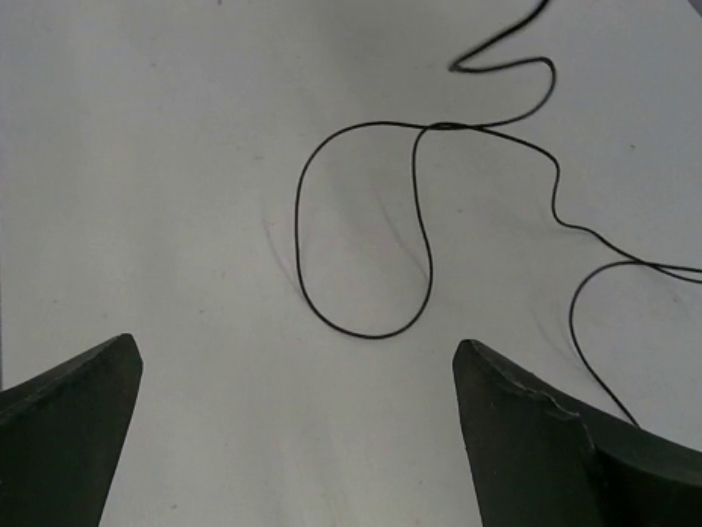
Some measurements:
Prompt: Looking at this photo, what's the depth of the point at column 50, row 462, in m?
Response: 0.10 m

Prompt: Order the point at column 698, row 482 and the point at column 406, row 191 by distance to the camera: which is closest?
Response: the point at column 698, row 482

Prompt: Tell me how far into the scene the point at column 170, row 368 sits, measured from the camera. Measure in m.
Response: 0.39 m

Prompt: please estimate depth for the point at column 593, row 468
Measure in m.
Response: 0.08 m

Prompt: Which has the larger depth value, the point at column 46, row 117 or the point at column 513, row 506?
Response: the point at column 46, row 117

